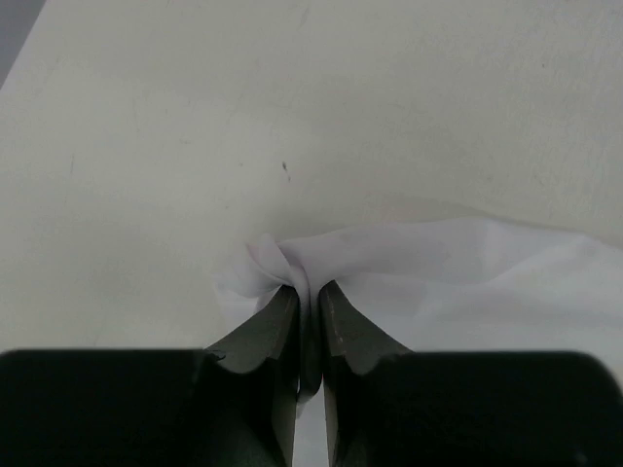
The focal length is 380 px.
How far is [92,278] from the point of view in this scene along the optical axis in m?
0.29

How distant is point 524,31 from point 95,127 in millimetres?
337

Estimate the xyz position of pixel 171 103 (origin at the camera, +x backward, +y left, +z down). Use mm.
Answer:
(-307, 115, -110)

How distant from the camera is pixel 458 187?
241 mm

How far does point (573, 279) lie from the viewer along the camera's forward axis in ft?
0.70

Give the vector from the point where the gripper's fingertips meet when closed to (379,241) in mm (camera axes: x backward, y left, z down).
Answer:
(-79, -41, -16)

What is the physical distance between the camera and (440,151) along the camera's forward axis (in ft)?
0.81

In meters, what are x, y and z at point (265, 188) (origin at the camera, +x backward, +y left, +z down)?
(-0.271, 0.034, -0.036)

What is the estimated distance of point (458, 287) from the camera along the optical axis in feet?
0.74

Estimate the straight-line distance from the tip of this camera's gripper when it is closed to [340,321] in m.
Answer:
0.05

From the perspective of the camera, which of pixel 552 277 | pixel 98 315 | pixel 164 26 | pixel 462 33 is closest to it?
pixel 552 277

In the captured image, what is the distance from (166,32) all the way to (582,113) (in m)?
0.32

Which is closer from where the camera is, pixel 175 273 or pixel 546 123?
pixel 546 123

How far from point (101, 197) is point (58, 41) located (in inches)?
6.93

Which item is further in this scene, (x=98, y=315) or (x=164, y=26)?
(x=164, y=26)

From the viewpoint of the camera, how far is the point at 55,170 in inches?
12.82

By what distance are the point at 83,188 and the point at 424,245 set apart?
0.28 meters

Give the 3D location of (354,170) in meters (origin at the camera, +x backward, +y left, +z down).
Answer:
(-0.258, -0.028, -0.047)

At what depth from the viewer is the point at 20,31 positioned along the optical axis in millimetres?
372

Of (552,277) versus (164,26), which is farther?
(164,26)

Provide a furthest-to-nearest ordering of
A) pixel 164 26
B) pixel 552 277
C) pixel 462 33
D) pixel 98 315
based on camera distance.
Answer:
1. pixel 164 26
2. pixel 98 315
3. pixel 462 33
4. pixel 552 277

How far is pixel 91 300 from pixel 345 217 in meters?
0.20

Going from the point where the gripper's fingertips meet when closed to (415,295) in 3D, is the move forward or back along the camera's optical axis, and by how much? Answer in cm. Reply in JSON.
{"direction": "forward", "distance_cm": 7.9}

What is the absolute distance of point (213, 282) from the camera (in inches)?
10.50

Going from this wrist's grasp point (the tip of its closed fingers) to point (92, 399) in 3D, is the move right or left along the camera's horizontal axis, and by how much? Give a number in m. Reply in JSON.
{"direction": "left", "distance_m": 0.017}

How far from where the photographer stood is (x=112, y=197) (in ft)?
0.99

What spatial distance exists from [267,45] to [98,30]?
17.4cm
